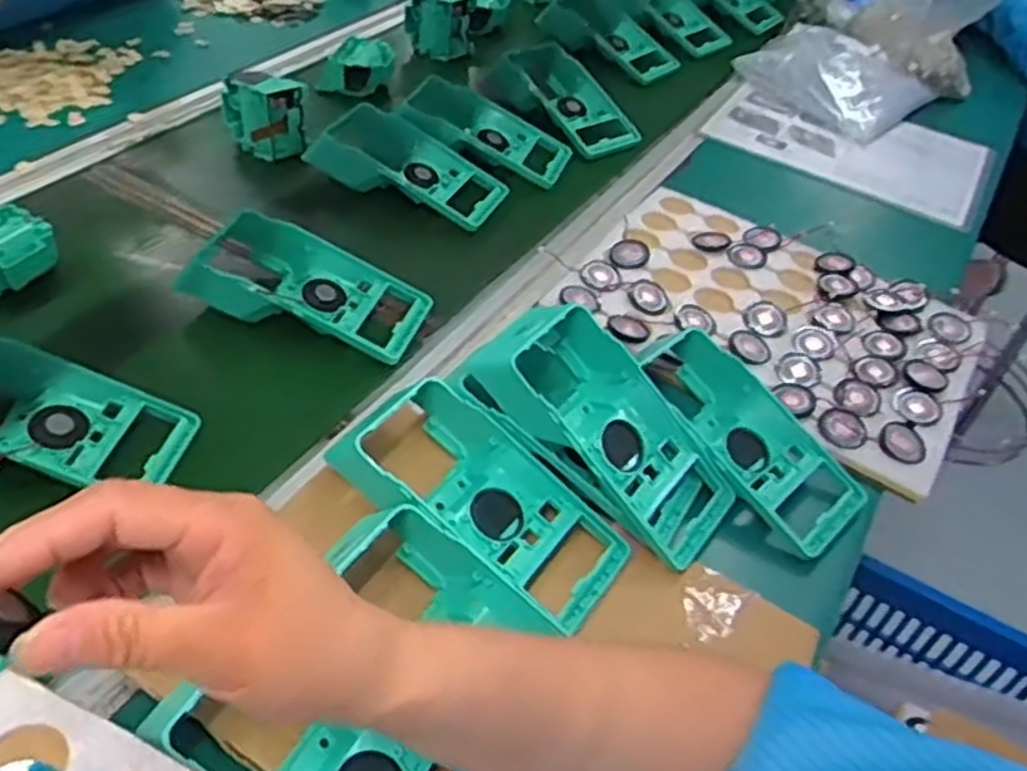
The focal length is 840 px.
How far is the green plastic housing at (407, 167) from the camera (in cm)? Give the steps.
Endpoints: (330, 126), (485, 221)
Actual size ~ 17.6 cm
Size in pixels = sqrt((485 - 330)**2 + (221 - 126)**2) = 182 px
Depth = focal length * actual size / size in pixels = 840 * 17.6 / 182 = 81.2 cm
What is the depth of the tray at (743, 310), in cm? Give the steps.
Endpoints: (587, 258), (946, 453)
Actual size ~ 34.6 cm
Size in pixels = sqrt((946 - 587)**2 + (453 - 258)**2) = 409 px
Depth = focal length * actual size / size in pixels = 840 * 34.6 / 409 = 71.1 cm
